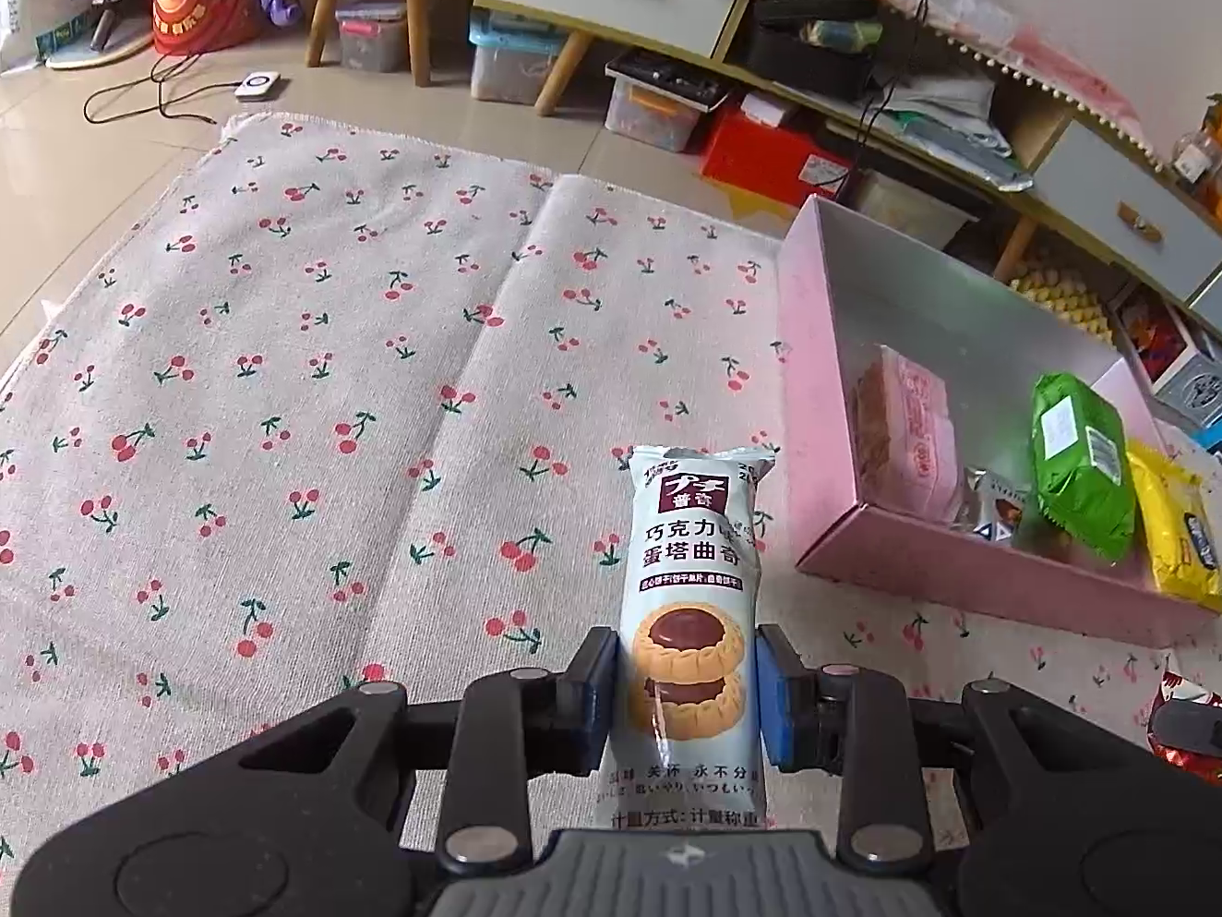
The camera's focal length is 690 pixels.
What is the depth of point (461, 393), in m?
0.24
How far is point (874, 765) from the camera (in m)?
0.07
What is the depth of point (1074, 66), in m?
0.83
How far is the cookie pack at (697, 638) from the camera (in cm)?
14.4
